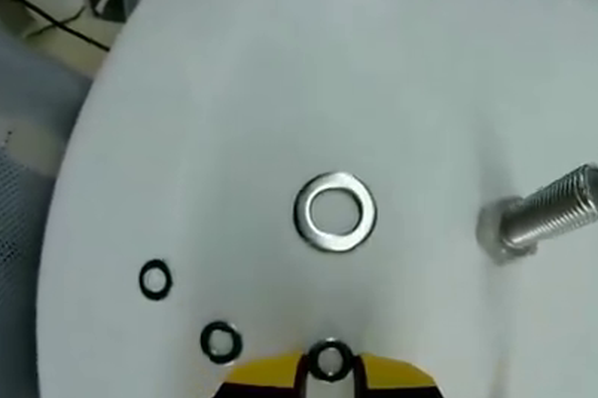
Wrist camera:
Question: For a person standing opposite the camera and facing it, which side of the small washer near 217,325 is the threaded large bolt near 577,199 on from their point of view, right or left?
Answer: left

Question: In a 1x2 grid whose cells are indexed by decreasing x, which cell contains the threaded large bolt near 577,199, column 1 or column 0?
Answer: column 0

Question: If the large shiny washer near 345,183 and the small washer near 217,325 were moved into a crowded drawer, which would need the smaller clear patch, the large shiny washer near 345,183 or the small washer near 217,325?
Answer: the small washer

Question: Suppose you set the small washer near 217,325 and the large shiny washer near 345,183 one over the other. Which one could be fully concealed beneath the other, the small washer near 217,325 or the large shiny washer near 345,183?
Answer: the small washer

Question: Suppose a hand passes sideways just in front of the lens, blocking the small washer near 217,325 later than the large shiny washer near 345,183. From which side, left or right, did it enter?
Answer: right

